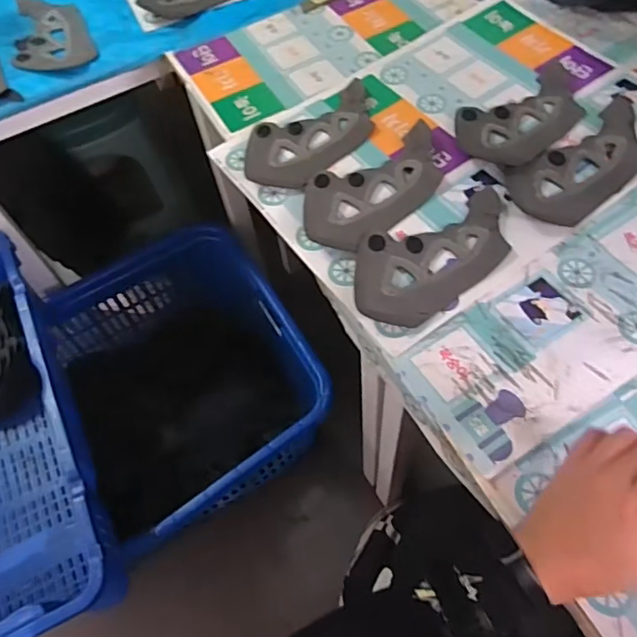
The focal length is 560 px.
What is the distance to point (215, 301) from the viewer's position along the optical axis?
1204 millimetres

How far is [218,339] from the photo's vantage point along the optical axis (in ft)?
3.94

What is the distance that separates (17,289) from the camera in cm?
93.4

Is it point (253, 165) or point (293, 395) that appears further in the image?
point (293, 395)

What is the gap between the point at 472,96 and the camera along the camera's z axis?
0.78 meters

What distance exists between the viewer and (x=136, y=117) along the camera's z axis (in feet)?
4.40

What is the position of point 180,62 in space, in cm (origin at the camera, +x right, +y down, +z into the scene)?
(-21.2, -39.3, 85.8)

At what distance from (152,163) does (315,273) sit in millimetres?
947

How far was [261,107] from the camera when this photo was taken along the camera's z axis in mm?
800

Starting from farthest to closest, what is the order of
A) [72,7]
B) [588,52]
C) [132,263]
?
[132,263] > [72,7] > [588,52]

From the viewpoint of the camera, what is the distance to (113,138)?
1.34m

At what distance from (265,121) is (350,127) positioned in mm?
121

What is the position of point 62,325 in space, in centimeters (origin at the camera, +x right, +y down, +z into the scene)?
(-53.5, 1.5, 117.1)

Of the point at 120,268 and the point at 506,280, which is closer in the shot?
the point at 506,280

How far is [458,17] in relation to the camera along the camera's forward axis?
34.26 inches

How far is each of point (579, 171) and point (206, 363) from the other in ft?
2.61

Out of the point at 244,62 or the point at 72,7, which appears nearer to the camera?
the point at 244,62

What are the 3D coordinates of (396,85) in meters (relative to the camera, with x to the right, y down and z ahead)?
(0.111, -0.333, 0.800)

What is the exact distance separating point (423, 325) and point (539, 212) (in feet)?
0.69

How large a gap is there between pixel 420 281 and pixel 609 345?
0.20m

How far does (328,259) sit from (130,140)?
933 mm

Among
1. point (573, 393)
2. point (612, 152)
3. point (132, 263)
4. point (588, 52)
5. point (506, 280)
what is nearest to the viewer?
point (573, 393)

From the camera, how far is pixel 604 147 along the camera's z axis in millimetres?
698
